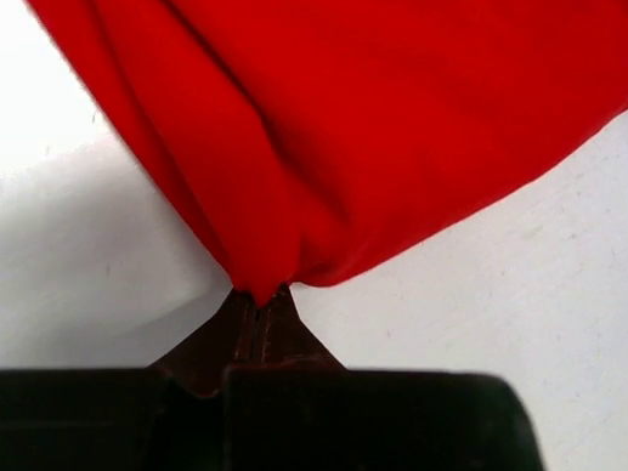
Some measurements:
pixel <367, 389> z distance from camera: 34 mm
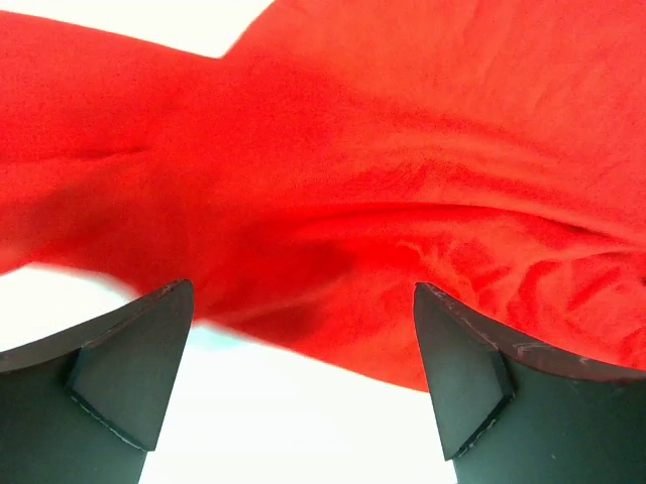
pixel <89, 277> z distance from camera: 180 mm
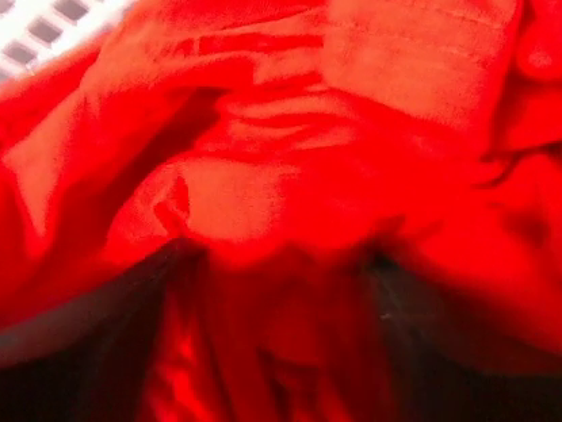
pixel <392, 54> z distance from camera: 110 mm
